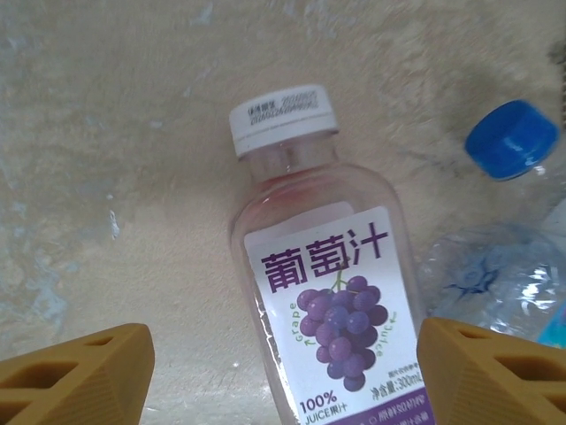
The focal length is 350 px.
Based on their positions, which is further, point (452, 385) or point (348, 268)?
point (348, 268)

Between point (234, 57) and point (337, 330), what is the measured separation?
0.122 metres

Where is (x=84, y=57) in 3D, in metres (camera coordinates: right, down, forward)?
(-0.081, -0.063, 0.142)

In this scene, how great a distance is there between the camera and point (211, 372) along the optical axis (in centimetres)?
16.2

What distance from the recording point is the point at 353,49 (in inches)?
6.31

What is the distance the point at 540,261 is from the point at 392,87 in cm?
9.8

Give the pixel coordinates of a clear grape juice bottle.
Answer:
(327, 266)

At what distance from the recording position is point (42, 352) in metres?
0.074

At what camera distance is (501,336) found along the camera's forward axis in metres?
0.077

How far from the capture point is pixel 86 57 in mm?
142

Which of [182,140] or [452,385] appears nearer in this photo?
[452,385]

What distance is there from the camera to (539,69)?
177mm

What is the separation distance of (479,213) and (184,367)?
166 mm

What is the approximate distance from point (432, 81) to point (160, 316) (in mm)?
171

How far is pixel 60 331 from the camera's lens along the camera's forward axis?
0.150 metres

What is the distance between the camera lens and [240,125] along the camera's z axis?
12.3cm

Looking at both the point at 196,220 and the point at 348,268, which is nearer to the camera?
the point at 348,268

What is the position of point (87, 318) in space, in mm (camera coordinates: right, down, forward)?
(-85, 48, 151)
